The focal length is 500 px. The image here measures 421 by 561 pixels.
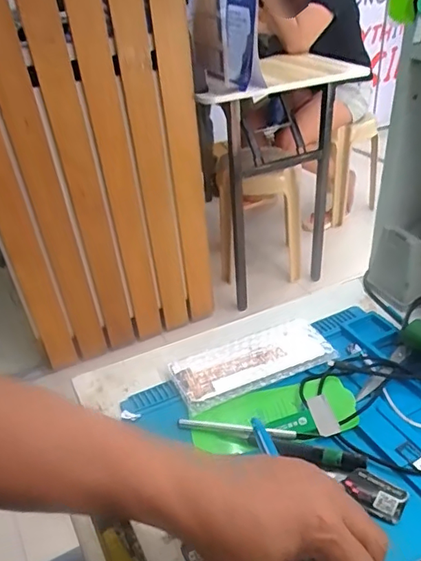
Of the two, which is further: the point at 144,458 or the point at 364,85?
the point at 364,85

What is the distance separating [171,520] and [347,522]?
0.110m

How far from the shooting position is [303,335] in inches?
21.69

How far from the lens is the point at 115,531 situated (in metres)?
0.485

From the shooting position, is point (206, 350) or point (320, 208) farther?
point (320, 208)

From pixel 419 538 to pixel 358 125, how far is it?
2.123m

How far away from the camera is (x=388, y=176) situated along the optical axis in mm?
612

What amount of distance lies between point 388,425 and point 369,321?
165mm

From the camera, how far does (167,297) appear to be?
1.895 meters

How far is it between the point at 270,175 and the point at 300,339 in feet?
4.702

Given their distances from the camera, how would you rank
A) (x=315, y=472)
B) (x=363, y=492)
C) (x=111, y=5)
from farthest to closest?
(x=111, y=5) > (x=363, y=492) > (x=315, y=472)

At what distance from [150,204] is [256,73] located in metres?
0.497

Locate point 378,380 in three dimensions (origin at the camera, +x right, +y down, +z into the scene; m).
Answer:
(0.170, 0.101, 0.484)

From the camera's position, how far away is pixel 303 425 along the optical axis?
44.3 centimetres

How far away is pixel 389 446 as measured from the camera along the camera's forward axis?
1.356 ft

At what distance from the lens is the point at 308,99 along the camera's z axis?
2.040 metres

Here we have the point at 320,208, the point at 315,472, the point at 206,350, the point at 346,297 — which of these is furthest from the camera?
the point at 320,208

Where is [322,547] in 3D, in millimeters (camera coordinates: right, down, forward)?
(66, 156, 268)

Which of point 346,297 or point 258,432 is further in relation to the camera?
point 346,297

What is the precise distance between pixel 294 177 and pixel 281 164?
20.9 centimetres

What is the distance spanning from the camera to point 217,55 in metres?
1.471

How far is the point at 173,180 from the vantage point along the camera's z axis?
1.650 m

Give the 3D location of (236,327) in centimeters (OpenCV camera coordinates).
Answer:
(3.2, 5.8, 59.5)
